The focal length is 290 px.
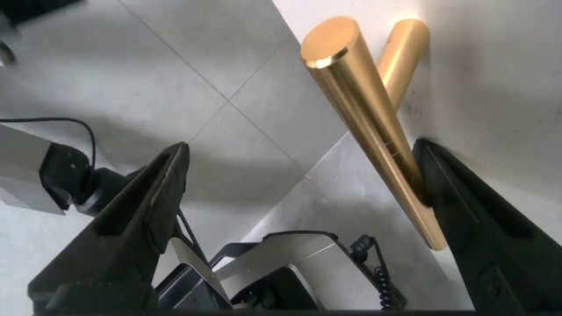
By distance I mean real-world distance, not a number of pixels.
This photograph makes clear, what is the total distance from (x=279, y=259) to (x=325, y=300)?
0.16 meters

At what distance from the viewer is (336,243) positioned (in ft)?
2.48

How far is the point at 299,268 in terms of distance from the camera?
76.8cm

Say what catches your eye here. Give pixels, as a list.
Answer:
- handle [378, 131]

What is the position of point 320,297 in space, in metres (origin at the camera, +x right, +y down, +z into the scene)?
(0.100, 0.359, 0.732)

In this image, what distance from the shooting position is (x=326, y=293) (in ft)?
2.39

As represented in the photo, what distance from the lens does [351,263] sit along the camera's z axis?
2.398ft

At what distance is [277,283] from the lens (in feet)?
2.54

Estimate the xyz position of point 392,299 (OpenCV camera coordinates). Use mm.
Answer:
(259, 335, 670)

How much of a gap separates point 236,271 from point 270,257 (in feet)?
0.34

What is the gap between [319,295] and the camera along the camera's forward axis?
733mm

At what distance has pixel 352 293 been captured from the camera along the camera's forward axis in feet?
2.33

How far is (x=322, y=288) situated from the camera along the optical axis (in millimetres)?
735
